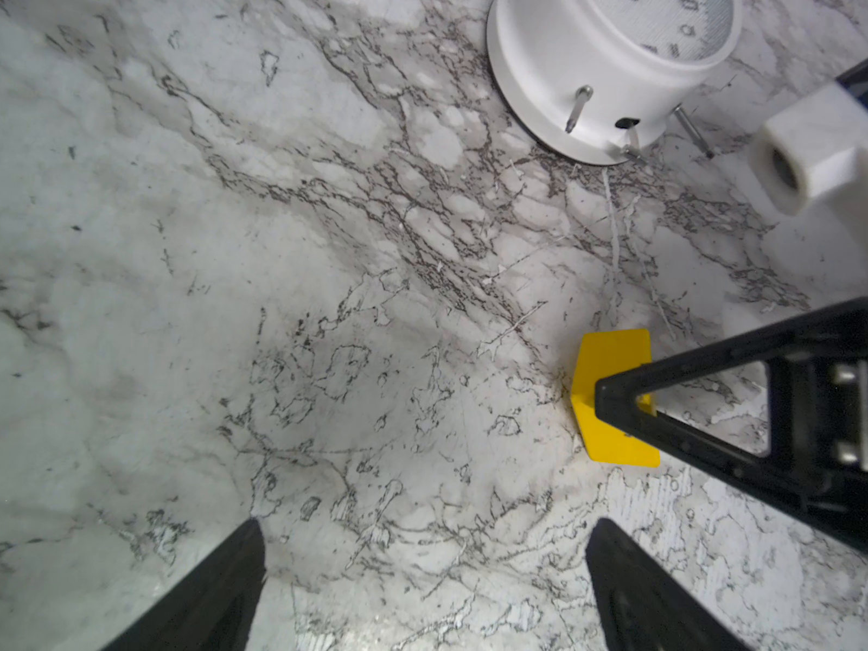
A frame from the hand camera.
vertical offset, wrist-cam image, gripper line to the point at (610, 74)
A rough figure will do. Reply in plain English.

Offset is 11 cm up.

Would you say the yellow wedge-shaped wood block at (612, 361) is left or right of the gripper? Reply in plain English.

Right for the yellow wedge-shaped wood block at (612, 361).

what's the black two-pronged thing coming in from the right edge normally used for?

It's normally used for gripping and picking up objects.

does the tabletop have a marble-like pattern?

yes, gray veins on white

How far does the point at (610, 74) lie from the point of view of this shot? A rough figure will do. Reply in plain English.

16 cm.

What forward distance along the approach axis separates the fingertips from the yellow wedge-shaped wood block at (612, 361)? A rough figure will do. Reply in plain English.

About 7 cm along the axis.

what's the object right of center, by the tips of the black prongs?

a yellow block

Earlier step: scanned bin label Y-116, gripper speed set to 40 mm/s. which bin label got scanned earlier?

The scanned bin label was Y-116.

